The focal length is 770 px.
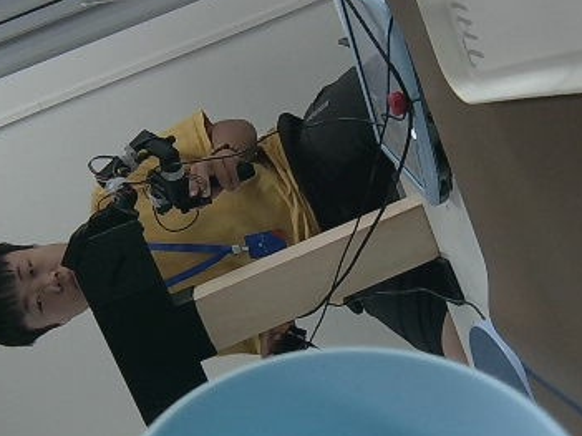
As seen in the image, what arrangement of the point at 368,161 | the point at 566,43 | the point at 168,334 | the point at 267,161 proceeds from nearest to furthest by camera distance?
the point at 566,43 < the point at 168,334 < the point at 368,161 < the point at 267,161

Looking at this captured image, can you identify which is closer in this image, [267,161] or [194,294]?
[194,294]

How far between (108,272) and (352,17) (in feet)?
1.725

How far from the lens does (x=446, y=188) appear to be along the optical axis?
1013 mm

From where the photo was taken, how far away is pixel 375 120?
45.60 inches

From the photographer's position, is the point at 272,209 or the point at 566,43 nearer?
the point at 566,43

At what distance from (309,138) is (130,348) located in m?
0.574

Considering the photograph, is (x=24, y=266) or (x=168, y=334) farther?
(x=24, y=266)

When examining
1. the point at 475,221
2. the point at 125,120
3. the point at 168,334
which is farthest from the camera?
the point at 125,120

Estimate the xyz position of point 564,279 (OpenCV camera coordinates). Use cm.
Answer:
(16.8, 3.8, 47.0)

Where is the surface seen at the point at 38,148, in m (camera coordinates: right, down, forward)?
(-0.784, -0.216, 2.420)

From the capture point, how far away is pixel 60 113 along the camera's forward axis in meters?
2.416

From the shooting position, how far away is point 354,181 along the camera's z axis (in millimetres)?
1480

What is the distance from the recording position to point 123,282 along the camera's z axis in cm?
119.3

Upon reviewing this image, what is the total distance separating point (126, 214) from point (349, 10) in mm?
459

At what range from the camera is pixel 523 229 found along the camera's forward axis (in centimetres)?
50.7

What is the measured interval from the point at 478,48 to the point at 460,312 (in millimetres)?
884

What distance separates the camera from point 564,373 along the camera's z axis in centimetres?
54.0

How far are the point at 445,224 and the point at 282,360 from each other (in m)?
0.957

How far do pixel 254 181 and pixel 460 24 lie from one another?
121.9cm

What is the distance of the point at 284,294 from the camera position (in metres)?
1.228

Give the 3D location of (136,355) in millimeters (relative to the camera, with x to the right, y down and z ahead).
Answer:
(-243, 217, 1209)

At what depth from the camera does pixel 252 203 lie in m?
1.693
